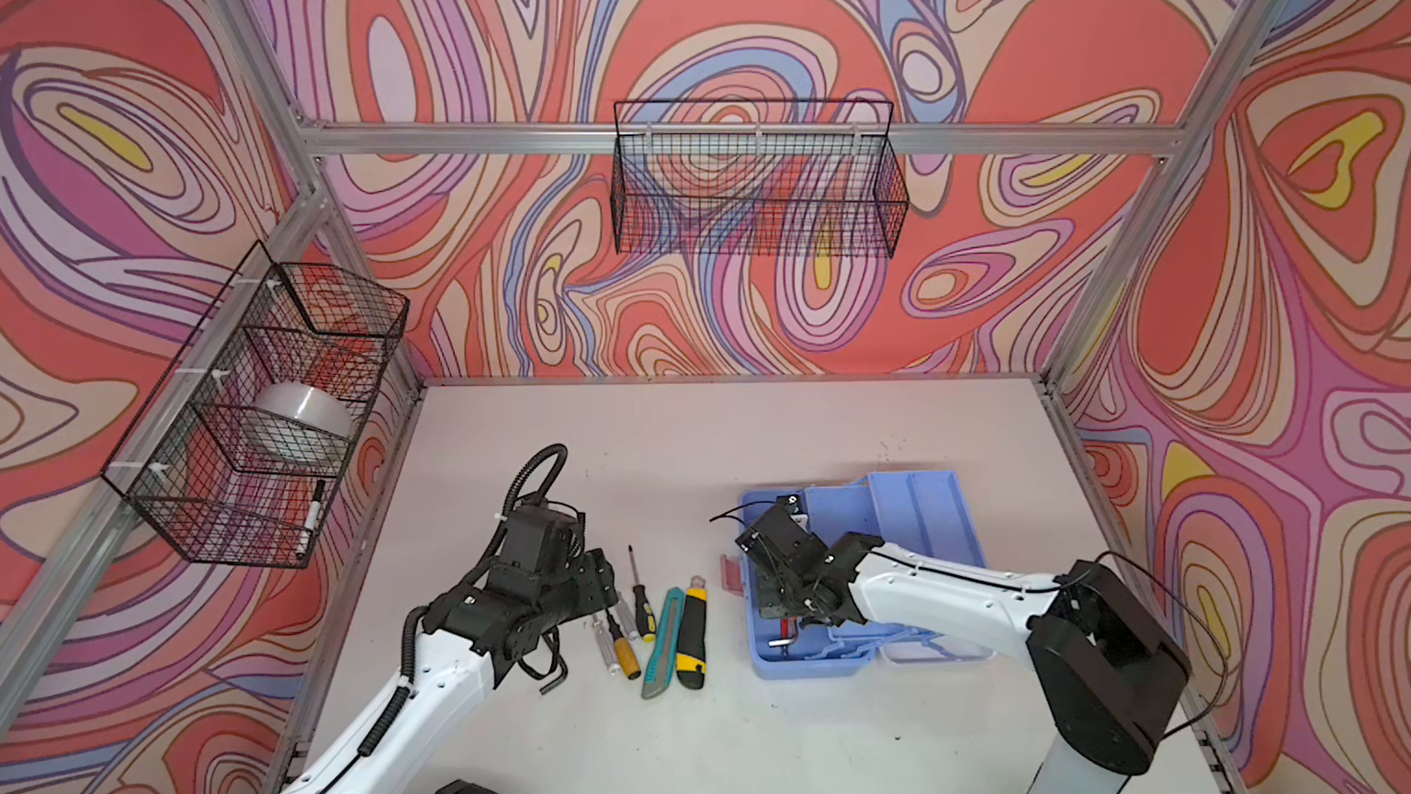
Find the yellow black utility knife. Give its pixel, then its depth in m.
(693, 666), 0.880 m
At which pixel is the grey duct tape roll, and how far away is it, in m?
(313, 405), 0.751 m
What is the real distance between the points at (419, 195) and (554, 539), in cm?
65.3
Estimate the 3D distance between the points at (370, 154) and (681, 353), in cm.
57.1
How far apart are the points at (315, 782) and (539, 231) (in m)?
0.83
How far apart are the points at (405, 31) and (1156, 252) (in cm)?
109.2
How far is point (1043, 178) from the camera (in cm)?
100.7
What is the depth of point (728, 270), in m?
1.12
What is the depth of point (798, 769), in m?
0.82
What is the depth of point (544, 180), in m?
1.00
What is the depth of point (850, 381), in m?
1.26
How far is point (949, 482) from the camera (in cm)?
94.9
